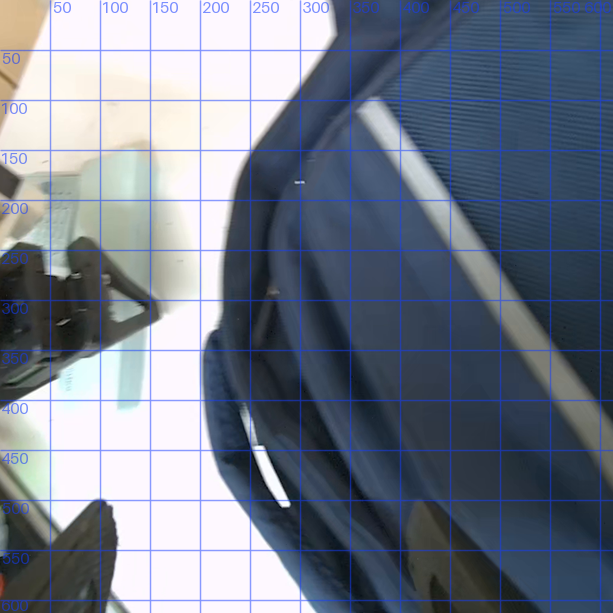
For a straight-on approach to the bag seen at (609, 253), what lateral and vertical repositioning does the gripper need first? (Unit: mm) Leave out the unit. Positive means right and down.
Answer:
122, -36
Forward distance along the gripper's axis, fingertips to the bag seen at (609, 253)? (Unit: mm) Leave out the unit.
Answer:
67
